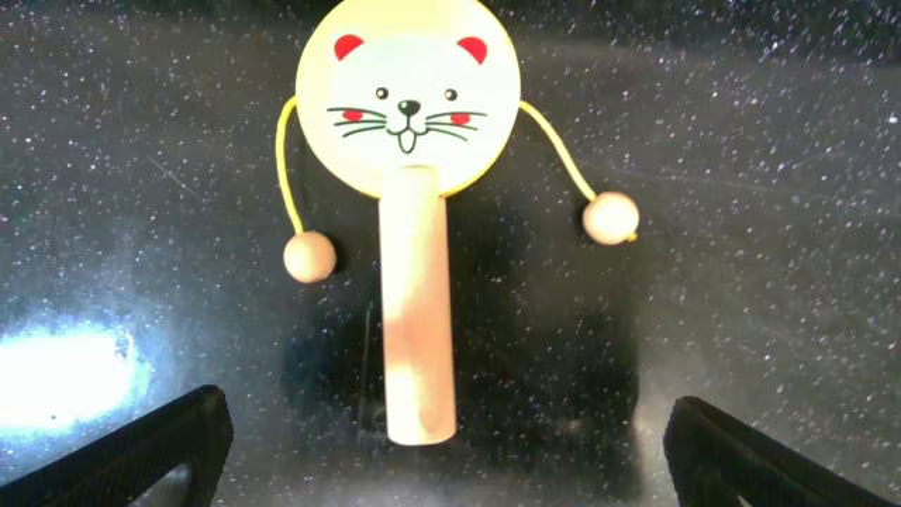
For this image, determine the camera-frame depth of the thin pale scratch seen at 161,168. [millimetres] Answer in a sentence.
The estimated depth of the thin pale scratch seen at 161,168 from the camera is 110 millimetres.
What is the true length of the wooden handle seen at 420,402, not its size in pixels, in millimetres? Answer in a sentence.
At full length, the wooden handle seen at 420,402 measures close to 55 millimetres.
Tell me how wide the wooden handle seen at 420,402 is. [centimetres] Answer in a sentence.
The width across the wooden handle seen at 420,402 works out to 1.4 centimetres.
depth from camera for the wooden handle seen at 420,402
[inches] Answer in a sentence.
The wooden handle seen at 420,402 sits 3.6 inches from the camera.
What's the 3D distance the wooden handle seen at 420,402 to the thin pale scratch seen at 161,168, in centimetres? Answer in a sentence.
Measured in 3D, the distance from the wooden handle seen at 420,402 to the thin pale scratch seen at 161,168 is 8.3 centimetres.
